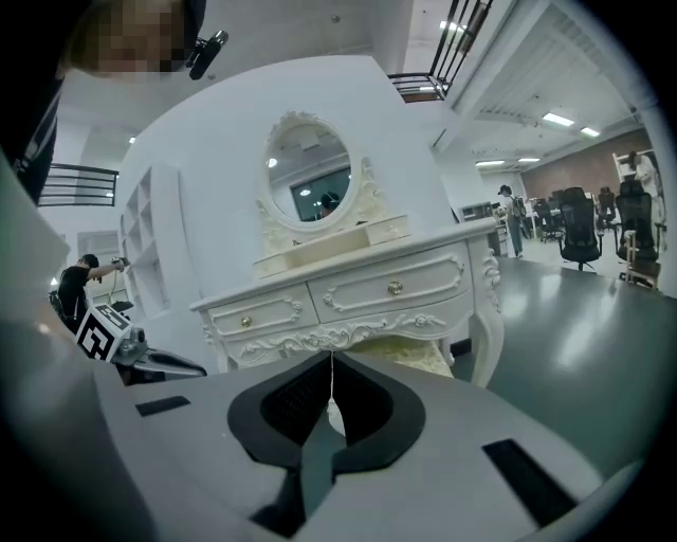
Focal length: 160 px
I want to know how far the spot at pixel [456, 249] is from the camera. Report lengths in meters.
0.29 meters
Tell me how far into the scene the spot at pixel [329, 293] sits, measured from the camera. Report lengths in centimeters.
37 centimeters
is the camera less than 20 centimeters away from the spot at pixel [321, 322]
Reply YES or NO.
NO
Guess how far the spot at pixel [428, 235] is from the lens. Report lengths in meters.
0.30 meters
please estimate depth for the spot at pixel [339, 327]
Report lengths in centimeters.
38 centimeters
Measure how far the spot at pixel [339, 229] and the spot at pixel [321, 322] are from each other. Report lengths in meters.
0.45 meters
